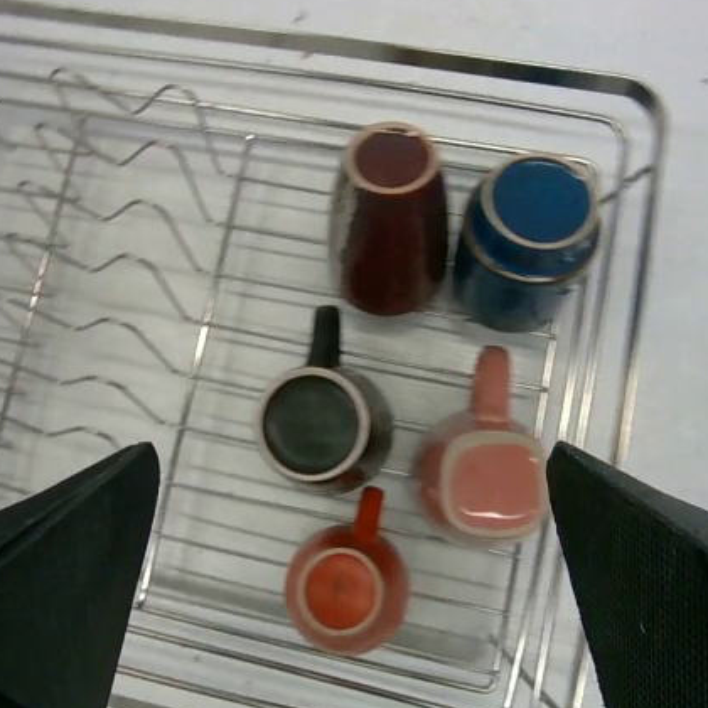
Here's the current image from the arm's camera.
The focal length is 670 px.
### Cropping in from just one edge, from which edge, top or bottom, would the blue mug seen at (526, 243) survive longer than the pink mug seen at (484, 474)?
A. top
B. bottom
B

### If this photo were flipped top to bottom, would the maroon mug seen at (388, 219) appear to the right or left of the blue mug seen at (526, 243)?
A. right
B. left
B

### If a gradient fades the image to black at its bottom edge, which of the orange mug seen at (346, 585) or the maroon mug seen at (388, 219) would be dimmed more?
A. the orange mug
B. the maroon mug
A

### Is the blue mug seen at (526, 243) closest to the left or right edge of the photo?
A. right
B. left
A

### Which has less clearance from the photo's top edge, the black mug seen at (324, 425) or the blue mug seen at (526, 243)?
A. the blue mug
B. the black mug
A

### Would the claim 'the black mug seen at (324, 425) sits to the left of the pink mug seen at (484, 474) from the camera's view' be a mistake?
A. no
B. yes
A

